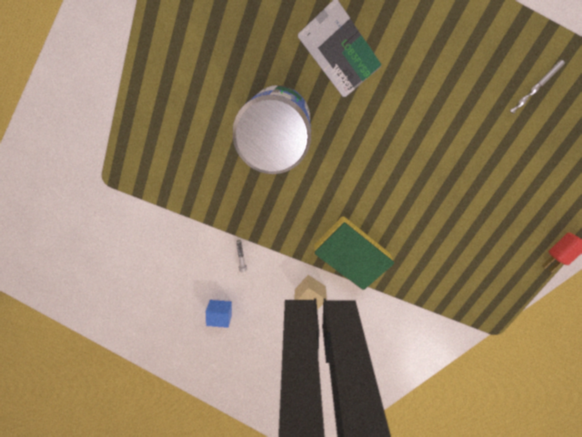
Q1. Give me the depth of the spot at (x=269, y=214). Tell me briefly.
A1. Around 484 mm.

Q2. Give me the depth of the can at (x=273, y=130). Tell me briefly.
A2. Around 327 mm.

Q3. Give me the depth of the block at (x=311, y=290). Tell me briefly.
A3. Around 495 mm.

Q4. Give me the depth of the card at (x=339, y=48). Tell me briefly.
A4. Around 395 mm.

Q5. Give me the depth of the bolt at (x=241, y=257). Tell me briefly.
A5. Around 503 mm.

Q6. Give me the depth of the spot at (x=291, y=360). Tell me briefly.
A6. Around 110 mm.

